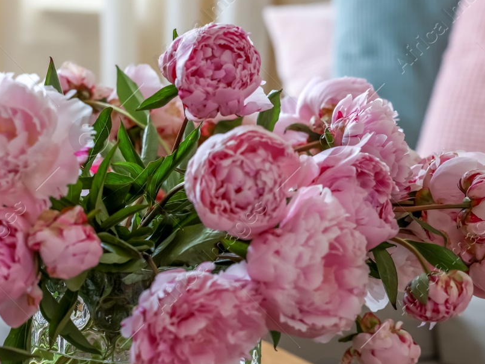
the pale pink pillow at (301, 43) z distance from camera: 2668 millimetres
